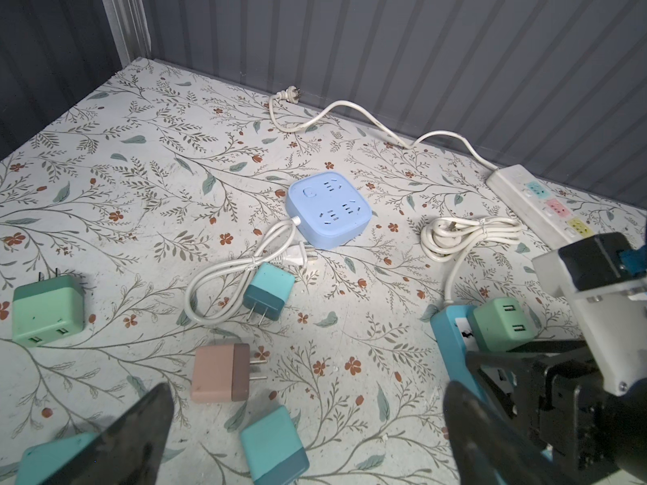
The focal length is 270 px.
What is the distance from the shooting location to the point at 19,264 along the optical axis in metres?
0.250

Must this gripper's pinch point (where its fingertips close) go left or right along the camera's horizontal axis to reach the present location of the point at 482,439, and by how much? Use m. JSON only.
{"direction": "right", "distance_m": 0.049}

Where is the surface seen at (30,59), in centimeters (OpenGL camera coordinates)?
(-40.4, 23.6, -35.0)

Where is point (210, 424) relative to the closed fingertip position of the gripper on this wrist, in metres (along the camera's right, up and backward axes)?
(-0.089, -0.092, -0.130)

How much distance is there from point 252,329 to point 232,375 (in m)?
0.056

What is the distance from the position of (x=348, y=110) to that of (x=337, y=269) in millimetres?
375

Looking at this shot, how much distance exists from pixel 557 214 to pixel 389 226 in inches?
11.73

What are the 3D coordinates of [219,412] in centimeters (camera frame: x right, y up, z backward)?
(-9.0, -13.7, -23.0)

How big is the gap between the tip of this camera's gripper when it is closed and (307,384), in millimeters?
184

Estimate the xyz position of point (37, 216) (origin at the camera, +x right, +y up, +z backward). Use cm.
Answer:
(-31.7, 2.7, -28.1)

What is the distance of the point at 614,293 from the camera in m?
0.189

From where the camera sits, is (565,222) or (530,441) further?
(565,222)

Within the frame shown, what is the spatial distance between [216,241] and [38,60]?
0.366m

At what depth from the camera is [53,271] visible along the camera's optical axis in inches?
10.01

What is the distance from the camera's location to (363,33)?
0.479m

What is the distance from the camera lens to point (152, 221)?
0.314 metres

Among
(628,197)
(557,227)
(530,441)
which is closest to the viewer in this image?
(530,441)

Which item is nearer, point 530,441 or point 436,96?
point 530,441

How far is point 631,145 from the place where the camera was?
22.26 inches

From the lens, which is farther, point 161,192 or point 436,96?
point 436,96

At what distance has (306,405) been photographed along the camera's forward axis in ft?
0.821

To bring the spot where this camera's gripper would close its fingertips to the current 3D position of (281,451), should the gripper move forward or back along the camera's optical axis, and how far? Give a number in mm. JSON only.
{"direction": "forward", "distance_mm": 111}

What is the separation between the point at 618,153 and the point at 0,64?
102.7 cm

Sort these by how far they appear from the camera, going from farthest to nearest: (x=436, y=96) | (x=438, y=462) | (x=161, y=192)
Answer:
(x=436, y=96), (x=161, y=192), (x=438, y=462)

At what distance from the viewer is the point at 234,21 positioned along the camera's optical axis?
1.594 feet

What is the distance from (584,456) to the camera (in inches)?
7.12

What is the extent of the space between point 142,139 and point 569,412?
525 millimetres
